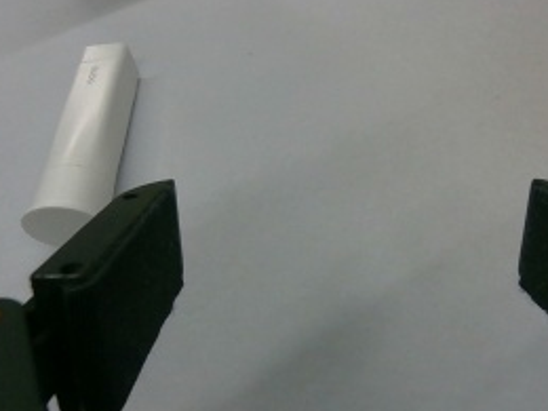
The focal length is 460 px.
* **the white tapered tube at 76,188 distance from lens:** 0.15 metres
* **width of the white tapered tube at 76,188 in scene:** 0.02 metres
